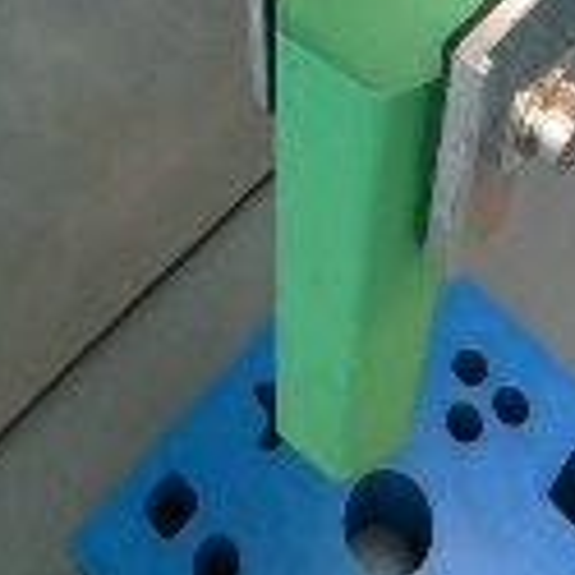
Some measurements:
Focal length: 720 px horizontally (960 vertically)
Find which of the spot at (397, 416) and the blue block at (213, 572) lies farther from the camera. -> the blue block at (213, 572)
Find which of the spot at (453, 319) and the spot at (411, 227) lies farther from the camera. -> the spot at (453, 319)
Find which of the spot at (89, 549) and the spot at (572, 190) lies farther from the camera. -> the spot at (572, 190)
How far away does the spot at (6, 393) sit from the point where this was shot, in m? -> about 0.422m
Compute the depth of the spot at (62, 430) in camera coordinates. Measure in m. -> about 0.428m
